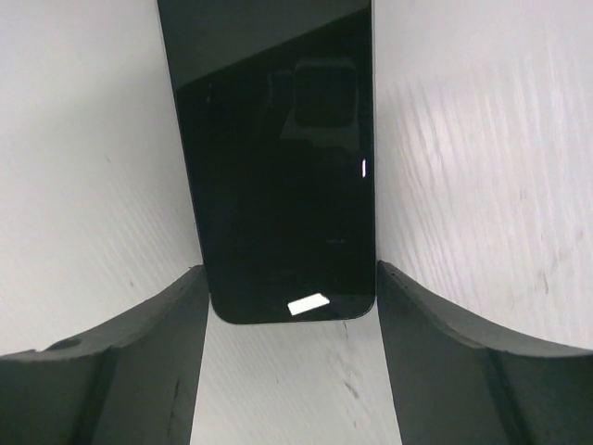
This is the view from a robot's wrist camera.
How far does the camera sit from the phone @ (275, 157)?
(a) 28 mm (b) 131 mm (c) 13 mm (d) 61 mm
b
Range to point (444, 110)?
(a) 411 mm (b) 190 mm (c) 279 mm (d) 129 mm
d
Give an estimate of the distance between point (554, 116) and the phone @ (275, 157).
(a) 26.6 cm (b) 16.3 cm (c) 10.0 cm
c
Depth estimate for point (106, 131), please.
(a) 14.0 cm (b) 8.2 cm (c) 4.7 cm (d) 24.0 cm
a
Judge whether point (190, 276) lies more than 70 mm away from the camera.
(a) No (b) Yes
b
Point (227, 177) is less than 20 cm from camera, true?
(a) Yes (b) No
a
